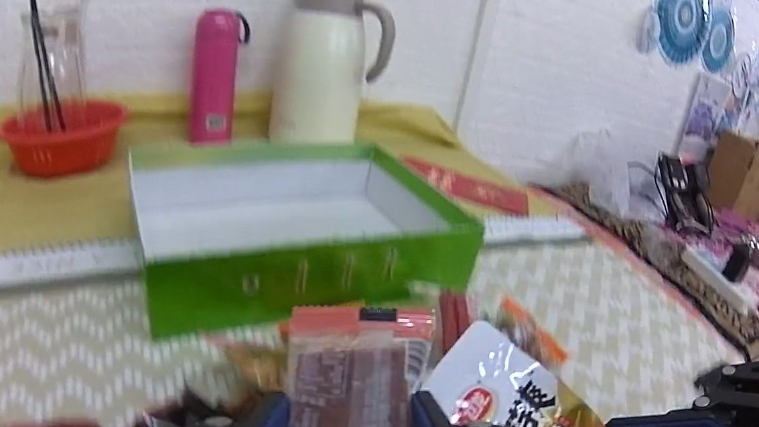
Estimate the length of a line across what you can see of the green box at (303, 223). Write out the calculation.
Actual size ≈ 29.8 cm
Endpoints: (142, 245), (455, 203)
Size in the image = √((455 - 142)² + (245 - 203)²) = 316 px
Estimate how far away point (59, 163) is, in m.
0.51
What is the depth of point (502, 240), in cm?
56.9
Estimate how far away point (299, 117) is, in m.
0.69
